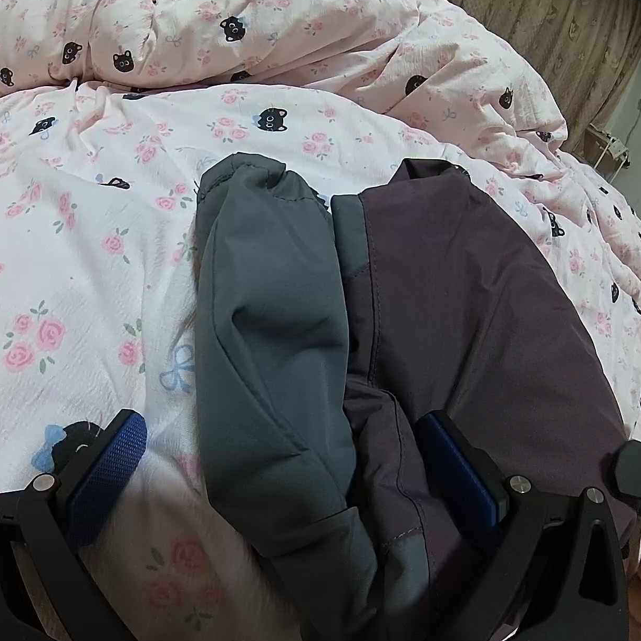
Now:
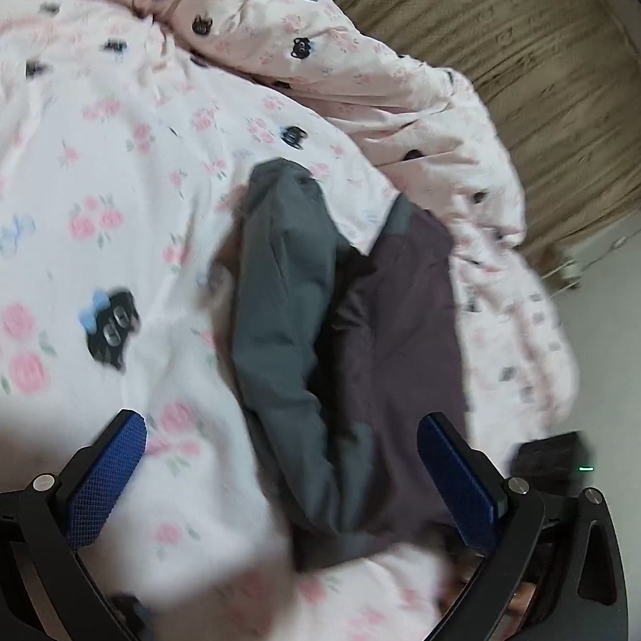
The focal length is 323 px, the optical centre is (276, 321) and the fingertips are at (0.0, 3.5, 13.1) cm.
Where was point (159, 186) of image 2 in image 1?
[96, 259]
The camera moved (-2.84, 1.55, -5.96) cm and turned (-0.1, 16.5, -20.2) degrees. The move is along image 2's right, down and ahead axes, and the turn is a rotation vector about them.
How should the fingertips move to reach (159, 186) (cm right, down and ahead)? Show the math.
In image 1: (96, 259)
Lens distortion: large, but it mostly cancels out here
With the camera's turn undone = (96, 259) rotated by (0.1, -16.5, 20.2) degrees = (-7, 154)
Parallax in x = -7 - 159 = -166 px
Pixels from centre = -7 - 276 = -283 px
Depth = (focal length * move right - pixels from centre * move ahead) / parallax = (323 * (-2.84) - (-283) * (-5.96)) / (-166) = (-917.32 - 1686.68) / (-166) = -2604 / (-166) = 15.7 cm
Right of the camera ~ -6.4 cm
Down from the camera ~ -7.4 cm
From the fingertips = (right, down, depth) - fingertips = (-6.4, -7.4, 15.7) - (0.0, 3.5, 13.1) = (-6.4, -10.9, 2.6) cm
Would closing now pinch that exact spot? no
